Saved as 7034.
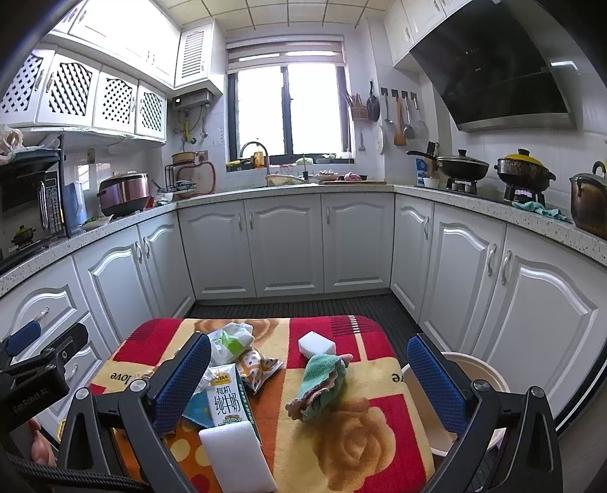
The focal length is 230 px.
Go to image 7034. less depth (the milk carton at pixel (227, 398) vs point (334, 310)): The milk carton at pixel (227, 398)
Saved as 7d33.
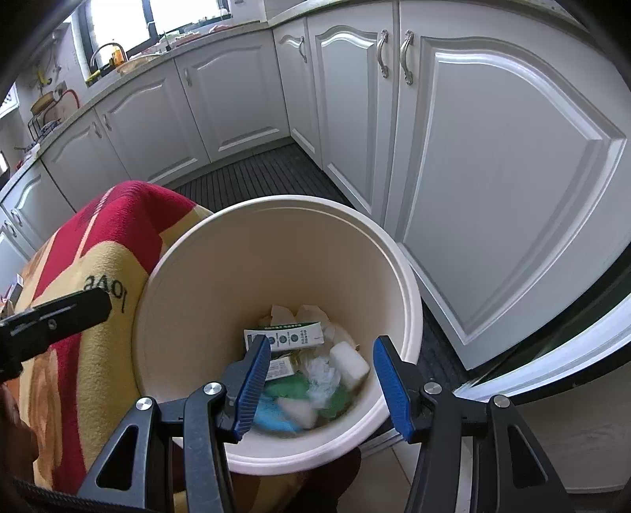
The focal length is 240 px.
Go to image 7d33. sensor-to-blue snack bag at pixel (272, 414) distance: 0.25 meters
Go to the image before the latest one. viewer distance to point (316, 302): 1.56 meters
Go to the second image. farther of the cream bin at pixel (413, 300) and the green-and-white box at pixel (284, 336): The green-and-white box
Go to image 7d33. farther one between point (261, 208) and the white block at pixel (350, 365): The white block at pixel (350, 365)
